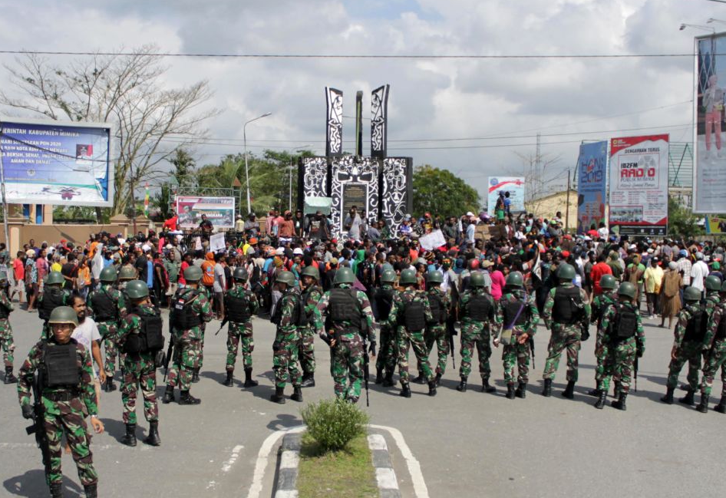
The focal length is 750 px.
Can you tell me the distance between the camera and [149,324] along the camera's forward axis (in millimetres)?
7800

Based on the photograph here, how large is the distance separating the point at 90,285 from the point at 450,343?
966cm

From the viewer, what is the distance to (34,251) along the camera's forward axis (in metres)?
20.0

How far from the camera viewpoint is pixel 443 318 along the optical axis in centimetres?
1060

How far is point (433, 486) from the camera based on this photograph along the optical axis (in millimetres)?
6712

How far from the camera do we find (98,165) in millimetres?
33559

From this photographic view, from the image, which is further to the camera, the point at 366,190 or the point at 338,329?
the point at 366,190

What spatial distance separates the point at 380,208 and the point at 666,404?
22.1 meters

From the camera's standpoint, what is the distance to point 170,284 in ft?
64.7

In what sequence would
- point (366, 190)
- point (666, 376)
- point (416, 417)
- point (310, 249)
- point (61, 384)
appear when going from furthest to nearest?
point (366, 190), point (310, 249), point (666, 376), point (416, 417), point (61, 384)

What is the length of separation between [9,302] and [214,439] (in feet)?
15.7

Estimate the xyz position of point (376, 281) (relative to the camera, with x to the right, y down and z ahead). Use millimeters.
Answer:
(302, 722, 16809)

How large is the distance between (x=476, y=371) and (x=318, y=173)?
2037 cm

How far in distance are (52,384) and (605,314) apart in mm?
6938

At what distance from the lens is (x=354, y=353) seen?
9055 millimetres

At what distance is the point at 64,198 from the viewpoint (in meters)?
33.2

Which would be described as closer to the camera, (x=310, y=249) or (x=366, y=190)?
(x=310, y=249)

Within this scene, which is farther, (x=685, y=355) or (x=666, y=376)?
(x=666, y=376)

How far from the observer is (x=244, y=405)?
9626 millimetres

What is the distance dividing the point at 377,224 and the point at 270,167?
3829cm

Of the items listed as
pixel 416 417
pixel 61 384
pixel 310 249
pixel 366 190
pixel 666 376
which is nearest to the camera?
pixel 61 384

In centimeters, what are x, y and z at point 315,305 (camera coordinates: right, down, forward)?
(-62, 72, 969)

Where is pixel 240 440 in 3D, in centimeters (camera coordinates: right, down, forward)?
(-132, 207, 813)
